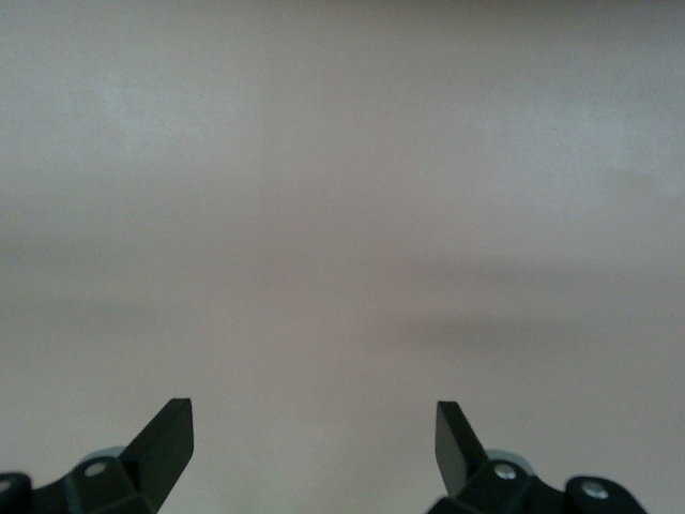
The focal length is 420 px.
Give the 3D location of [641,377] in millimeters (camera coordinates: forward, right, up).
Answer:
(619, 448, -179)

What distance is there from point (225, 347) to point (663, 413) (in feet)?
2.201

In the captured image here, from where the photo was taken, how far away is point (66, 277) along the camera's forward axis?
1.844 ft

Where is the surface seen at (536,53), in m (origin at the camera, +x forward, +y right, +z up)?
(0.523, 0.244, 0.262)

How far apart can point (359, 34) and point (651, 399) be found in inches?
26.71

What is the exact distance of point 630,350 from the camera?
610mm

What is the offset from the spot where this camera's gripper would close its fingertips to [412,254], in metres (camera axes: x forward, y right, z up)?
(0.409, 0.104, 0.066)

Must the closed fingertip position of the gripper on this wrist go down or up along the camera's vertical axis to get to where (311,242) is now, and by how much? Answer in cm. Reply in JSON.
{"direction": "up", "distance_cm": 8.2}

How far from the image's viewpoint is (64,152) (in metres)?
0.529

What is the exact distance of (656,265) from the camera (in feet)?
1.919

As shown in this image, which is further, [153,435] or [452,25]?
[452,25]

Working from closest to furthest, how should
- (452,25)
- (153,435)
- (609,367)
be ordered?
(153,435)
(452,25)
(609,367)

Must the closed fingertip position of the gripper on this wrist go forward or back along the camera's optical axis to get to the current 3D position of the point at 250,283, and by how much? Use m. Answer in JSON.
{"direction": "forward", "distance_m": 0.410}

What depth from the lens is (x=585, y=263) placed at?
1.910 feet

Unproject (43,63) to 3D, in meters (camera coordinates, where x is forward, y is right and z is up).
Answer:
(0.507, -0.373, 0.241)

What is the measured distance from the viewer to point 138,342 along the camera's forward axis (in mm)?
584

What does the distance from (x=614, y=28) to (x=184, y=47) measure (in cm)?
54.0

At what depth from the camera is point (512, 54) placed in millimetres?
522

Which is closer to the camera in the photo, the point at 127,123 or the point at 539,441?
the point at 127,123

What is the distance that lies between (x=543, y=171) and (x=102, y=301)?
629 mm

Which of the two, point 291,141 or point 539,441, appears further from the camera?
point 539,441

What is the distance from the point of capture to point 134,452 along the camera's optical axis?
0.114 metres

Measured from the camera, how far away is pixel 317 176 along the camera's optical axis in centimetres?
54.7

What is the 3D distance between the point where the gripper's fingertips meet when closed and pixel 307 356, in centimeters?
44.3

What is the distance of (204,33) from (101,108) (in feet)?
0.533

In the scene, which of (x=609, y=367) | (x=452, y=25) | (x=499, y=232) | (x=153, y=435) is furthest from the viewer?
(x=609, y=367)

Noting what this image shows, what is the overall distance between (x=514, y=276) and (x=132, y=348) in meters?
0.551
